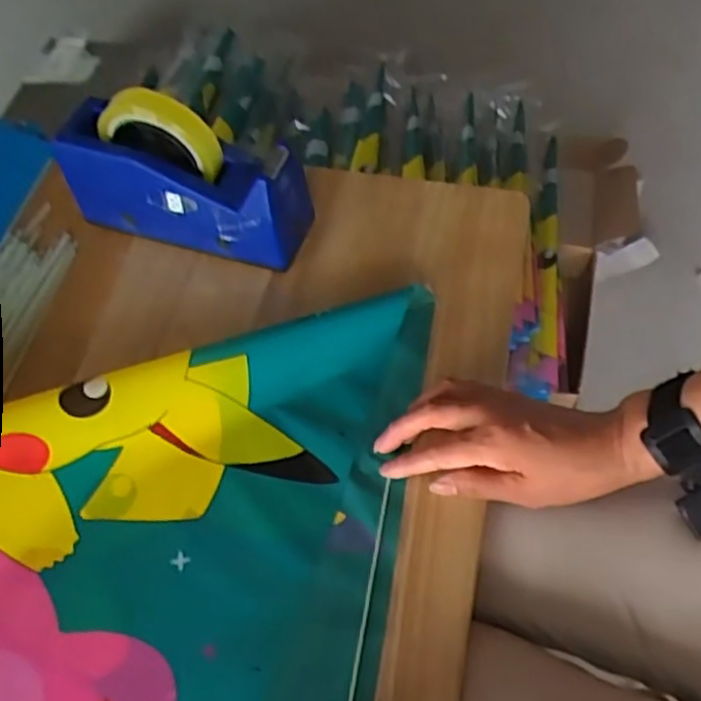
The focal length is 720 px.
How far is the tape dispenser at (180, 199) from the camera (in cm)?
60.2
